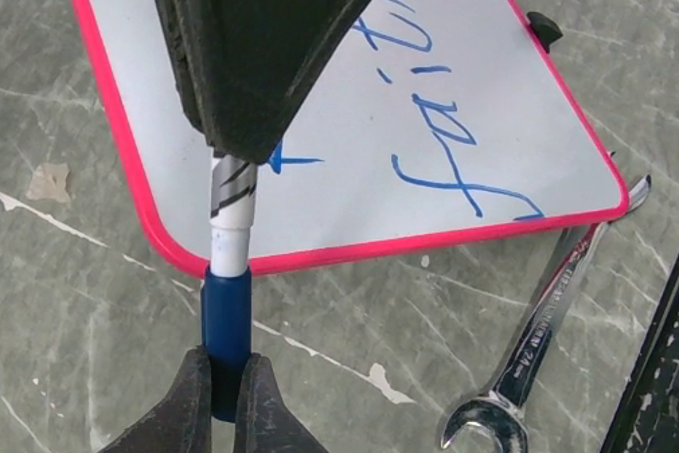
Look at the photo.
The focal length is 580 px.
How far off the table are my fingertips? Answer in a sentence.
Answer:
The fingertips are 0.211 m off the table.
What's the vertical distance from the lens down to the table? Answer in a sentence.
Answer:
The camera is 0.357 m above the table.
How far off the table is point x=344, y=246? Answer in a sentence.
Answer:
Point x=344, y=246 is 0.140 m above the table.
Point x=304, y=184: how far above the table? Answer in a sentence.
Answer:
Measured up from the table, point x=304, y=184 is at 0.144 m.
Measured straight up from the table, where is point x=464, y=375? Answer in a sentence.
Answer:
Relative to the table, the height of point x=464, y=375 is 0.000 m.
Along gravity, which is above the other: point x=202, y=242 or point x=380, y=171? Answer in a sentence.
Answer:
Of point x=202, y=242 and point x=380, y=171, point x=202, y=242 is higher.
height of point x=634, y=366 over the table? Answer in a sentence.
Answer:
Point x=634, y=366 is 0.000 m above the table.
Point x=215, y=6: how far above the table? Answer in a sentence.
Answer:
Point x=215, y=6 is 0.282 m above the table.
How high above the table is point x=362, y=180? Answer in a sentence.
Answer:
Relative to the table, the height of point x=362, y=180 is 0.128 m.
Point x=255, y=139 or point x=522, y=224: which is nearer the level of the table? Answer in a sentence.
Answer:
The one that's lower is point x=522, y=224.
